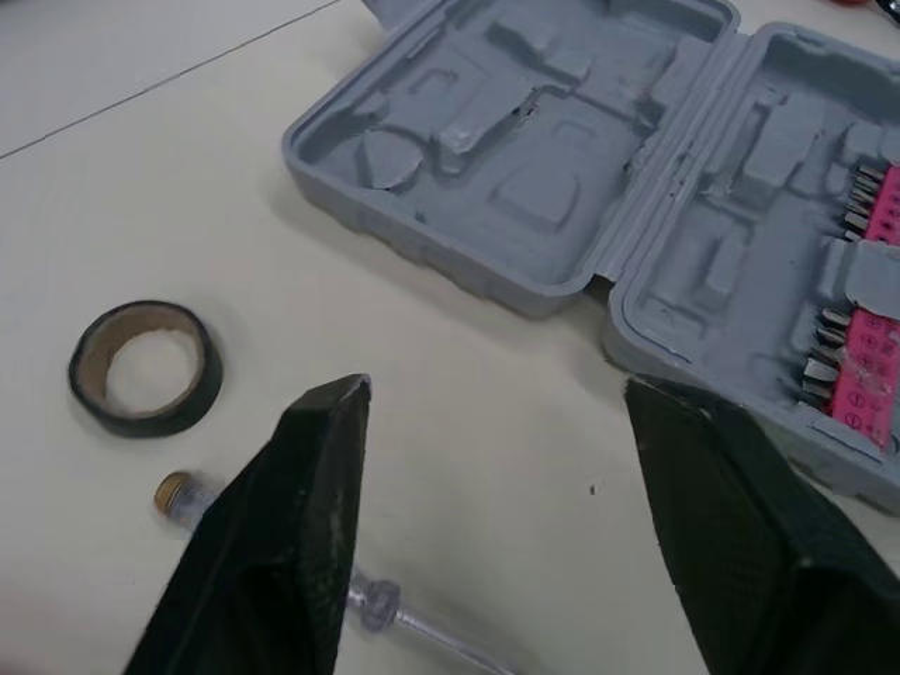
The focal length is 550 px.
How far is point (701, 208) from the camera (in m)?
0.212
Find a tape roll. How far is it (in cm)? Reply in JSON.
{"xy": [132, 319], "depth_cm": 17.9}
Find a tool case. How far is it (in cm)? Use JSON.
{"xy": [536, 148], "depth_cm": 23.1}
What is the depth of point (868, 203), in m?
0.217
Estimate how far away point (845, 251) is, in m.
0.203
